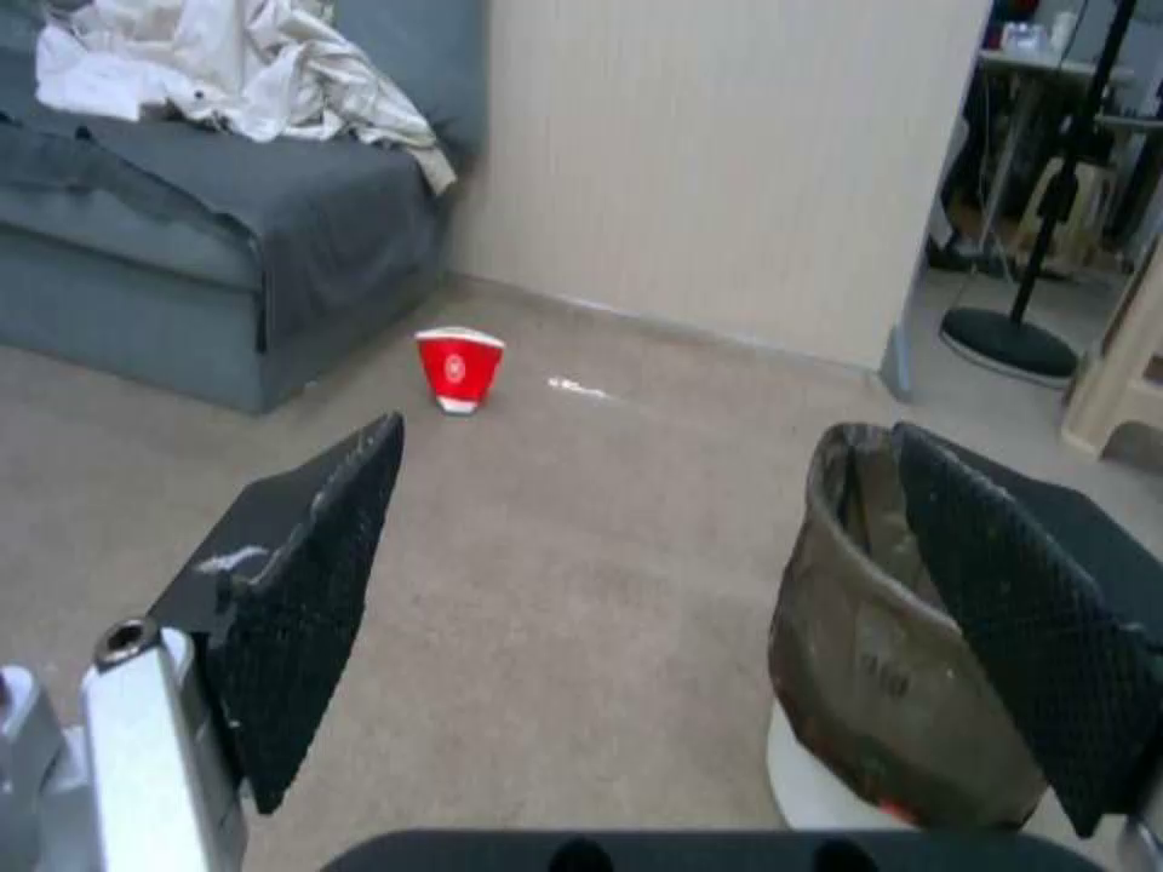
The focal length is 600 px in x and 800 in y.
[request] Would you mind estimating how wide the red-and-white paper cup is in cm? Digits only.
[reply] 12.2
